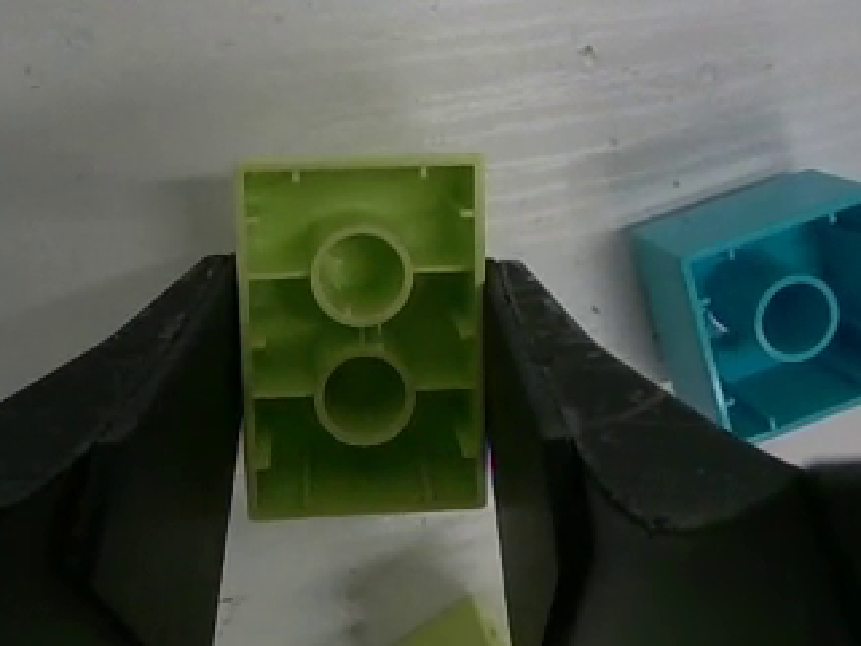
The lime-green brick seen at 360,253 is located 11 mm from the end effector's fingertips.
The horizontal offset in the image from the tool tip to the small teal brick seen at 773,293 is 62 mm right.
